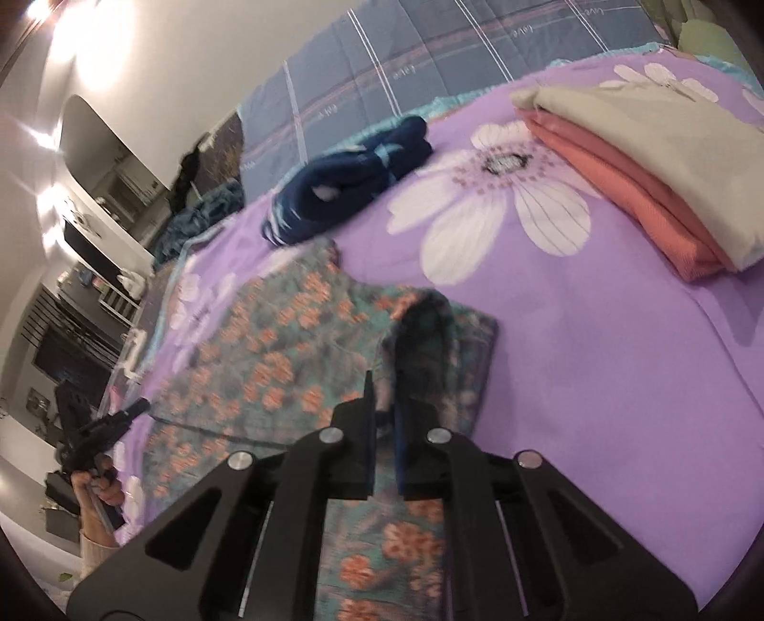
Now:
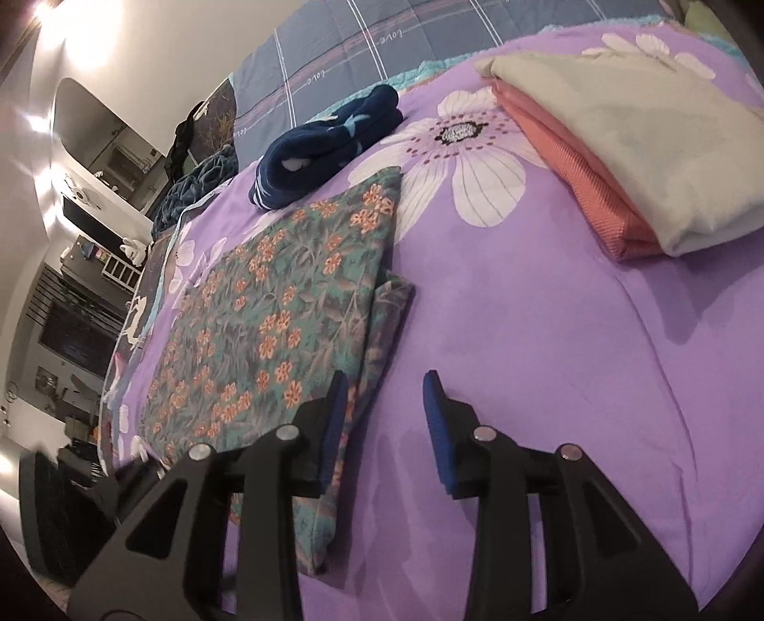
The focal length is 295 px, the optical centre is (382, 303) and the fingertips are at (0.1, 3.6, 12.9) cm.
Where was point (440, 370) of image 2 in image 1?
[542, 406]
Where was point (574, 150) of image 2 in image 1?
[634, 180]
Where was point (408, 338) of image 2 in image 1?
[498, 376]
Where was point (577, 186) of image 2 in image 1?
[641, 214]
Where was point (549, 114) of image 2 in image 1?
[610, 146]
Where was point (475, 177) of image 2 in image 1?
[540, 207]
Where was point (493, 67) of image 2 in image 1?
[537, 99]
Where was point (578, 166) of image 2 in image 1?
[640, 195]
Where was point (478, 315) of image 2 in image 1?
[574, 345]
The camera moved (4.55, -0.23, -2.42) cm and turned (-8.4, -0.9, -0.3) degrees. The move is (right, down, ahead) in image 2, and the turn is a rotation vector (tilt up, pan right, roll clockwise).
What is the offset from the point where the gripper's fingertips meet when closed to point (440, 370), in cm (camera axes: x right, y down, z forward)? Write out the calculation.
Same point in image 1: (542, 406)
Lens distortion: too large to triangulate
Depth by eye ≈ 13.7 cm
Right of the camera = (x - centre x) · depth / focal length = (440 - 382) · 13.7 / 295 = 2.7 cm
Down from the camera = (y - centre y) · depth / focal length = (370 - 303) · 13.7 / 295 = 3.1 cm
From the fingertips = (right, down, depth) - fingertips = (2.7, 3.1, 13.7) - (0.1, 3.6, 12.9) = (2.6, -0.5, 0.8) cm
Between the fingers? maybe
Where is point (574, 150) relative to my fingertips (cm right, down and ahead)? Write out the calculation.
Same point in image 1: (634, 180)
Lens distortion: too large to triangulate
Depth by eye ≈ 12.7 cm
Right of the camera ≈ 11.1 cm
Down from the camera ≈ -8.9 cm
From the fingertips = (right, down, depth) - fingertips = (11.1, -8.9, 12.7) - (0.1, 3.6, 12.9) = (11.0, -12.5, -0.2) cm
Between the fingers? no
